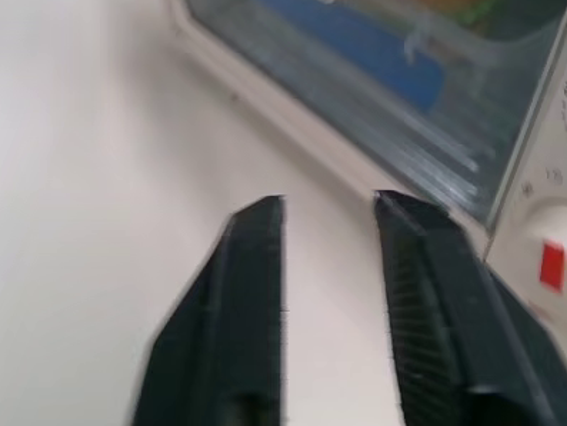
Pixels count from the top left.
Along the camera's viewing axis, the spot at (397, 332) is 7.9 centimetres out.
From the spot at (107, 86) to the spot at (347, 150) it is 18.7 centimetres.
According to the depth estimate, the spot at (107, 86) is 37.4 centimetres from the camera.
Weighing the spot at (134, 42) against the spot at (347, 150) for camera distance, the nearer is the spot at (347, 150).
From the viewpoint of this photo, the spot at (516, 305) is 6.8 centimetres away.
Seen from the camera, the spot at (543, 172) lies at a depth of 18.3 centimetres.
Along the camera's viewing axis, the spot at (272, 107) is 30.5 centimetres out.
